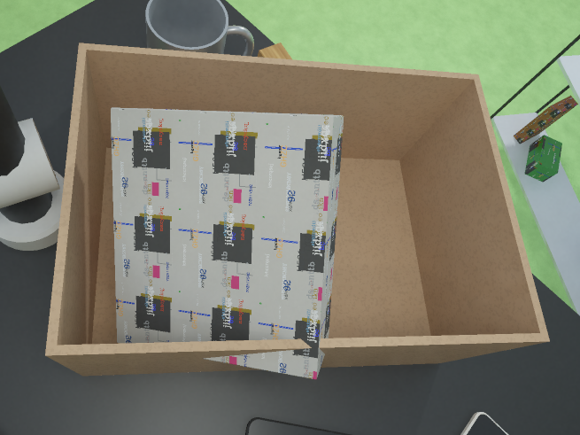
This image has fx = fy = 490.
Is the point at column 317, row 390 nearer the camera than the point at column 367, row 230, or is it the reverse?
Looking at the point at column 317, row 390 and the point at column 367, row 230, what sits nearer the lens is the point at column 317, row 390.

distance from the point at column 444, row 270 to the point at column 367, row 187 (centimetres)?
Measured point to point, the point at column 444, row 270 and the point at column 367, row 187 are 14 cm apart.

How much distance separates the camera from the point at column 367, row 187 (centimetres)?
The point at column 367, row 187 appears at a camera distance of 62 cm.

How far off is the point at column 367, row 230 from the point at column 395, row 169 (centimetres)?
Measured point to point, the point at column 395, row 169 and the point at column 367, row 230 are 10 cm apart.

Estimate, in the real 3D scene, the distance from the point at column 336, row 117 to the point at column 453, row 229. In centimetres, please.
The estimated distance from the point at column 453, row 229 to the point at column 336, row 117 is 25 cm.

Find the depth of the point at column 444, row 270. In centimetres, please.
The point at column 444, row 270 sits 54 cm from the camera.

